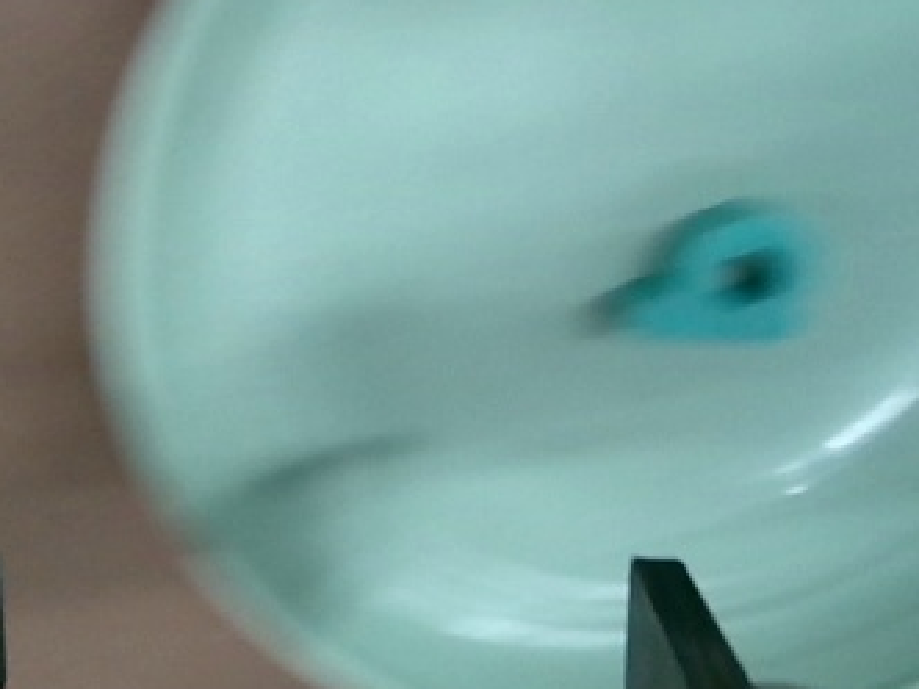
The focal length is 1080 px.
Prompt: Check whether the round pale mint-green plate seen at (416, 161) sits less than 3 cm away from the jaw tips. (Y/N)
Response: N

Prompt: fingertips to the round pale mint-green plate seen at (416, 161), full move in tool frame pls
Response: right: 1.5 cm, up: 6.3 cm and forward: 2.2 cm

